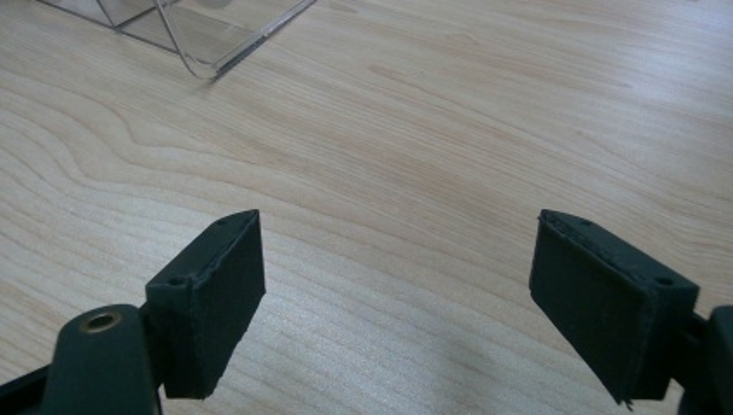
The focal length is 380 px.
the point at <28, 284> depth estimate: 13.0 cm
farthest of the rack @ <197, 33> and the point at <308, 229>: The rack @ <197, 33>
depth of the point at <54, 66>: 20.0 cm
